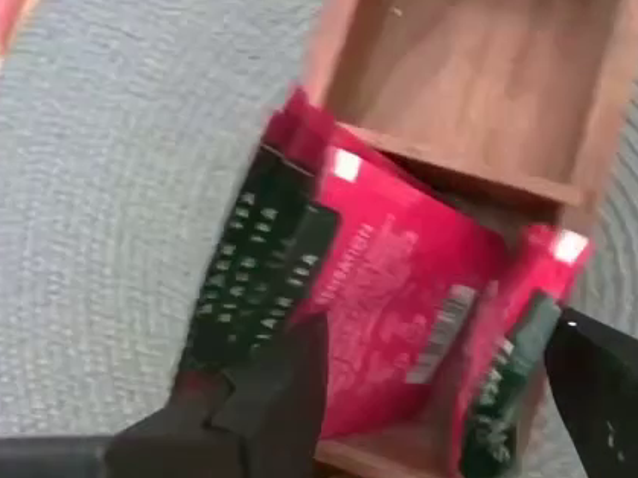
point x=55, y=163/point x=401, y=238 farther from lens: point x=55, y=163
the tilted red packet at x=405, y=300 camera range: 11.4 cm
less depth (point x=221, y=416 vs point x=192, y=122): point x=221, y=416
